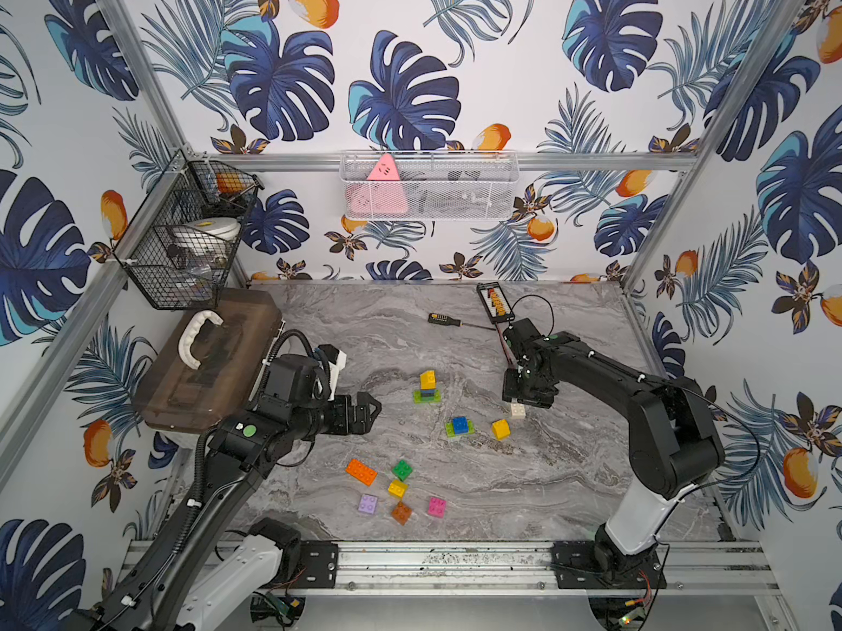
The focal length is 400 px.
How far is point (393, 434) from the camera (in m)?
0.93
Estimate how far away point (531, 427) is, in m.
0.94
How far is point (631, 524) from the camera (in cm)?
60.7
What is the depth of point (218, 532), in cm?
50.6
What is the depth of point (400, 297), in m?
1.20
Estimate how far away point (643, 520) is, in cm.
57.9
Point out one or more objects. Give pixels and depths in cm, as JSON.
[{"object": "pink square lego brick", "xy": [437, 507], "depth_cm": 81.7}, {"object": "yellow small lego brick", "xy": [428, 380], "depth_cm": 91.7}, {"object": "lime long base lego brick", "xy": [425, 395], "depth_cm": 98.4}, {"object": "aluminium base rail", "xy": [381, 565], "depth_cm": 77.4}, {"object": "white object in basket", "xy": [203, 237], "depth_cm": 80.8}, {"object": "black wire basket", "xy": [182, 245], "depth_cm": 82.5}]
